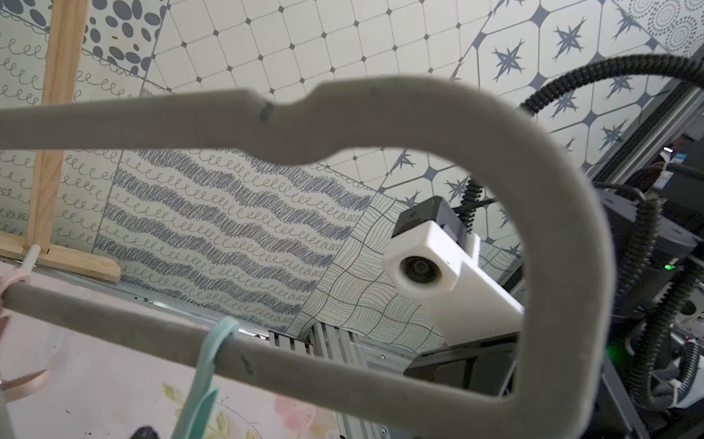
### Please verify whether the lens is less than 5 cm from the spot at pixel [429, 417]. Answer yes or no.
no

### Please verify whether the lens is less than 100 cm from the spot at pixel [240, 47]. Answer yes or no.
yes

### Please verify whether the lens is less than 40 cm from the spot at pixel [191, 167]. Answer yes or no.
no

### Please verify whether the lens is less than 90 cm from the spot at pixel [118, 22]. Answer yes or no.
yes

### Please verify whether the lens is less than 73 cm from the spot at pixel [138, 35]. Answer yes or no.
yes

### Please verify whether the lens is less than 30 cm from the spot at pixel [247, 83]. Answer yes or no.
no

